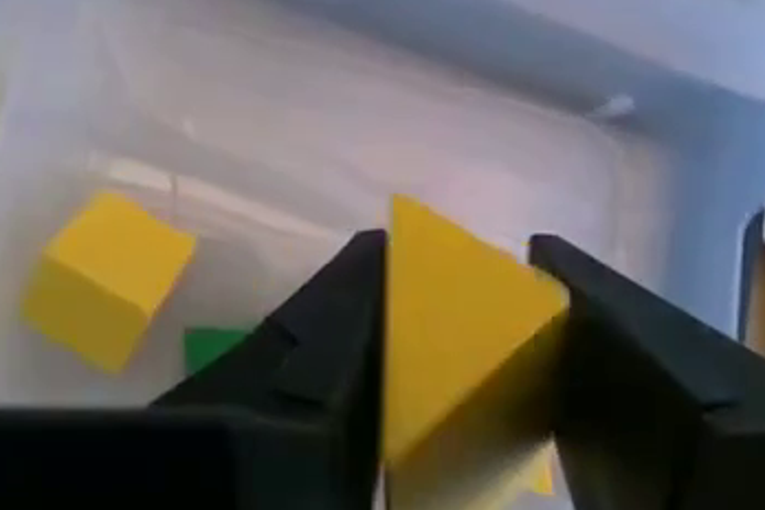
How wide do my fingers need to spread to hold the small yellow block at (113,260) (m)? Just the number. 0.032
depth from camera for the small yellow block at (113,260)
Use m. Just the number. 0.191
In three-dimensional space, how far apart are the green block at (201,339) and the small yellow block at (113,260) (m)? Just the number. 0.034
